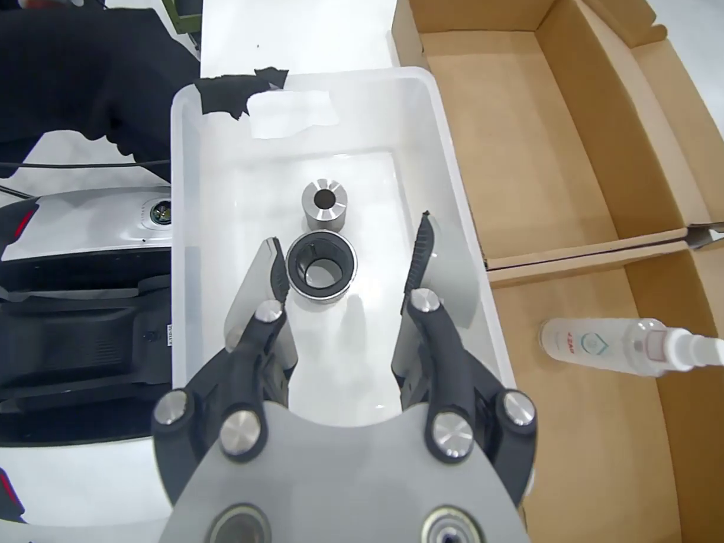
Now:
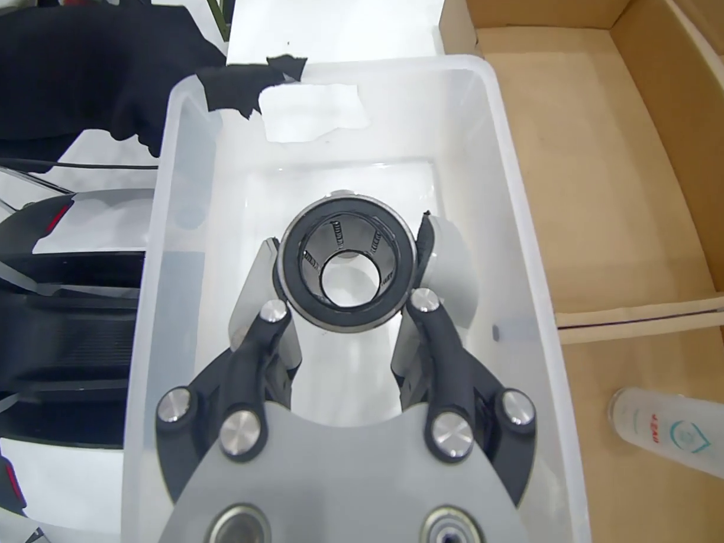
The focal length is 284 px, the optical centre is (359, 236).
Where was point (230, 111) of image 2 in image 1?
[222, 114]
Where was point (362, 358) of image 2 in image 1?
[346, 314]
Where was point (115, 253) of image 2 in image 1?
[90, 253]
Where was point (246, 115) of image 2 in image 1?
[237, 117]
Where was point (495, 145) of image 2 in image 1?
[438, 137]
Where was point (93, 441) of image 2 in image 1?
[89, 436]
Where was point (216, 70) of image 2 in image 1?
[211, 80]
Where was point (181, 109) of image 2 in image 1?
[181, 114]
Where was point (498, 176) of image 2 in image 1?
[442, 160]
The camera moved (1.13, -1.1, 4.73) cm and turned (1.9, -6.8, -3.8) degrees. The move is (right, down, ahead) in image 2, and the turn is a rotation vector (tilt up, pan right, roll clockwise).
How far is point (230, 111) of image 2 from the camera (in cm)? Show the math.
Match in image 1: (222, 114)
Lens distortion: small
Without the rotation = (222, 114) rotated by (-1.9, 6.8, 3.8) degrees = (270, 123)
Parallax in x = 270 − 230 = 40 px
Pixels from centre = 270 − 359 = -89 px
Depth = (focal length × move right − pixels from centre × move ahead) ÷ parallax = (284 × 1.13 − (-89) × 4.73) ÷ 40 = (320.92 − (-420.97)) ÷ 40 = 741.89 ÷ 40 = 18.5 cm
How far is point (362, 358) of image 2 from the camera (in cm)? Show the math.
Match in image 1: (346, 314)
Lens distortion: small
Without the rotation = (346, 314) rotated by (-1.9, 6.8, 3.8) degrees = (374, 324)
Parallax in y = 324 − 358 = -34 px
Pixels from centre = 324 − 236 = 88 px
Depth = (focal length × move down − pixels from centre × move ahead) ÷ parallax = (284 × (-1.1) − 88 × 4.73) ÷ (-34) = (-312.4 − 416.24) ÷ (-34) = -728.64 ÷ (-34) = 21.4 cm
